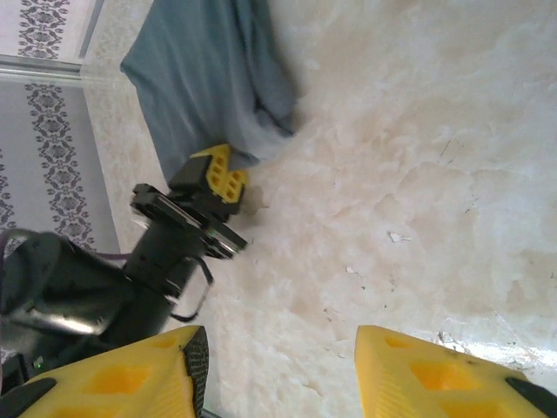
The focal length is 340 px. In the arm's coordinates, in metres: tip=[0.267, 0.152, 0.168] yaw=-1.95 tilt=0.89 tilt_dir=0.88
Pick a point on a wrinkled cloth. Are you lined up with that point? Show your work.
Wrinkled cloth: pixel (202, 64)
Going straight down, the gripper lands at: (488, 237)
Error right in the image ≈ -0.266 m
Error up in the image ≈ 0.128 m
Image right, in the arm's axes = (cos(yaw), sin(yaw)) = (cos(-1.95), sin(-1.95)) = (-0.370, -0.929)
Image up, in the arm's axes = (-sin(yaw), cos(yaw)) = (0.929, -0.370)
Move = error right × image right + error up × image up = -0.266 × (-0.370, -0.929) + 0.128 × (0.929, -0.370) = (0.217, 0.200) m
New position = tip + move = (0.267, 0.152) + (0.217, 0.200) = (0.484, 0.352) m
Distance to move = √(0.217² + 0.200²) = 0.295 m
Lined up (within 0.02 m)? 0.295 ≥ 0.02, so no
